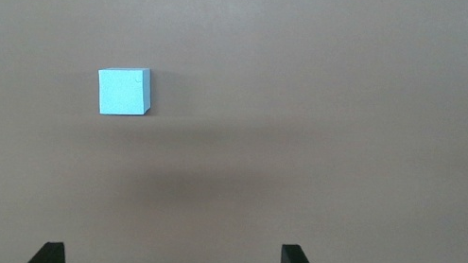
Relative to my fingertips, how far to the side is the cube?
3.5 inches to the left
Would moving the gripper 20 inches in its pointing direction leave it still before the cube?
no
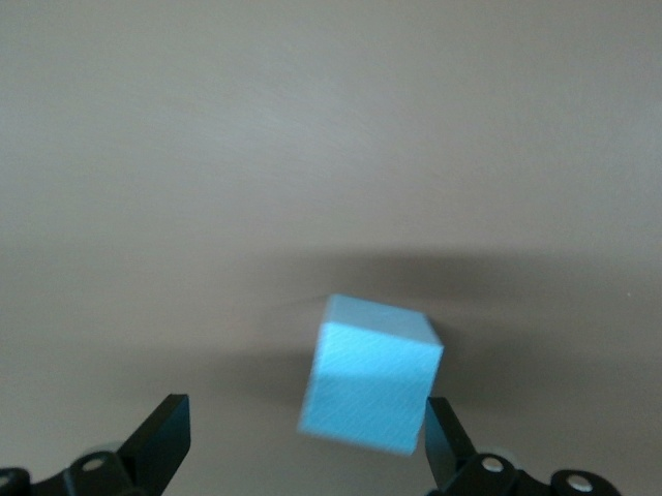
Relative to my fingertips, how far to the side is the blue block at x=371, y=374?
1.1 inches to the right
